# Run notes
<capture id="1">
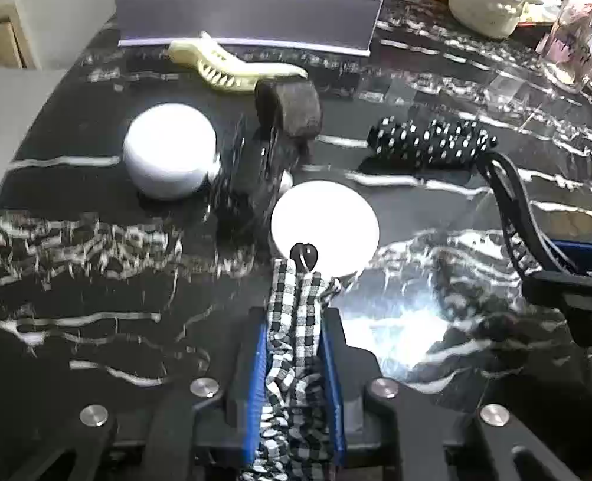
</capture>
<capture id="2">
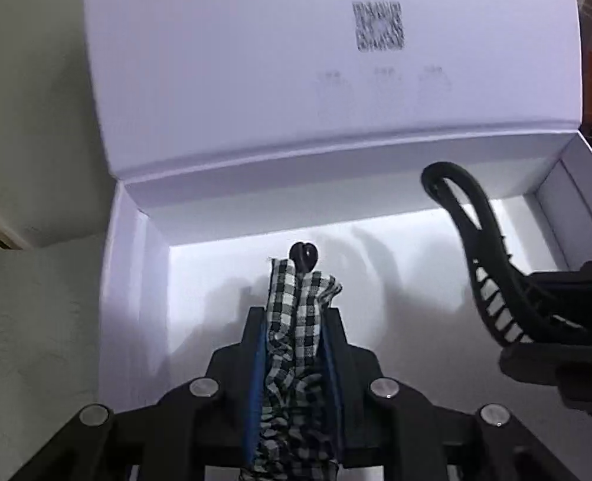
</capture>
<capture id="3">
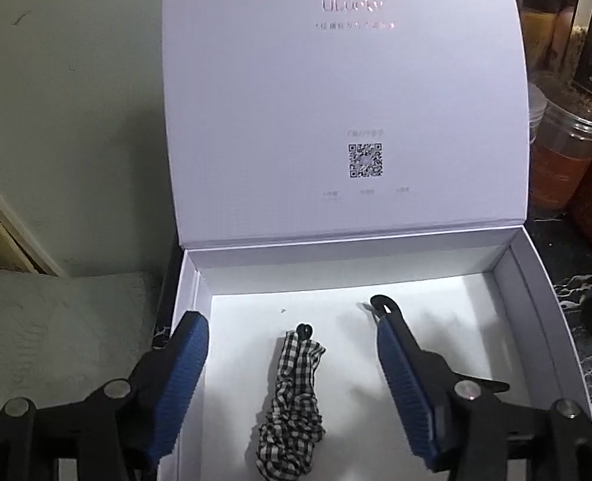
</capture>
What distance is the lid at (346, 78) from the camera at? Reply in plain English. In camera coordinates, the lid at (346, 78) has a depth of 18.3 centimetres.
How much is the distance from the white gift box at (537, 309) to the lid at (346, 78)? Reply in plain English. As the crow flies, the white gift box at (537, 309) to the lid at (346, 78) is 18.4 centimetres.
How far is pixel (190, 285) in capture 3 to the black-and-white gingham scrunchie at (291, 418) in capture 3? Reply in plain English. The black-and-white gingham scrunchie at (291, 418) in capture 3 lies at a distance from pixel (190, 285) in capture 3 of about 10.0 centimetres.
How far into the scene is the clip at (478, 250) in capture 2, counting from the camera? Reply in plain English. Along the camera's viewing axis, the clip at (478, 250) in capture 2 is 10.9 centimetres out.
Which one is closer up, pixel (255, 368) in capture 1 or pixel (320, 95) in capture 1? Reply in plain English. Checking pixel (255, 368) in capture 1 against pixel (320, 95) in capture 1, the one with less depth is pixel (255, 368) in capture 1.
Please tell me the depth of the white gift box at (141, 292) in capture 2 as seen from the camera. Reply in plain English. The estimated depth of the white gift box at (141, 292) in capture 2 from the camera is 13.6 centimetres.
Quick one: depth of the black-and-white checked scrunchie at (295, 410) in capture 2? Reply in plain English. The estimated depth of the black-and-white checked scrunchie at (295, 410) in capture 2 from the camera is 9.8 centimetres.
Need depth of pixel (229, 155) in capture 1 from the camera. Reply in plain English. The range from the camera to pixel (229, 155) in capture 1 is 18.4 centimetres.
